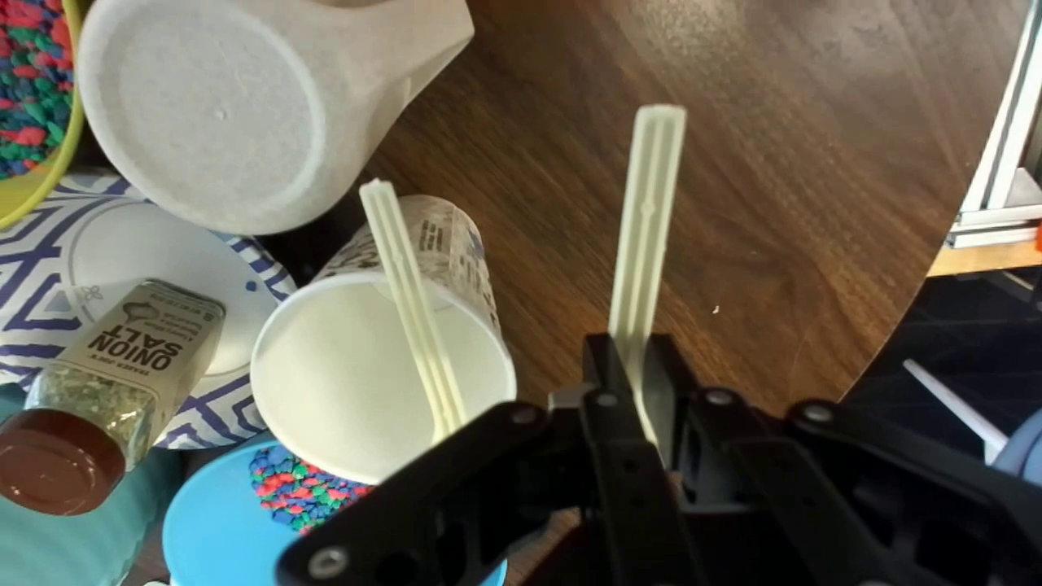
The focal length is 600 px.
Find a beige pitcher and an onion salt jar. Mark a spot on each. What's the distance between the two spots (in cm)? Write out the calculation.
Beige pitcher: pixel (221, 115), depth ≈ 16.5 cm
Onion salt jar: pixel (123, 367), depth ≈ 24.2 cm
Offset in the image plane ≈ 11.1 cm
Depth offset = 24.2 - 16.5 = 7.7 cm
Distance = √(offset in the image plane² + depth offset²) = √(11.1² + 7.7²) = 13.5 cm
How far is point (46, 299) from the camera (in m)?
0.28
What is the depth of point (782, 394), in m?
0.35
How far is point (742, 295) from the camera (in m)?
0.32
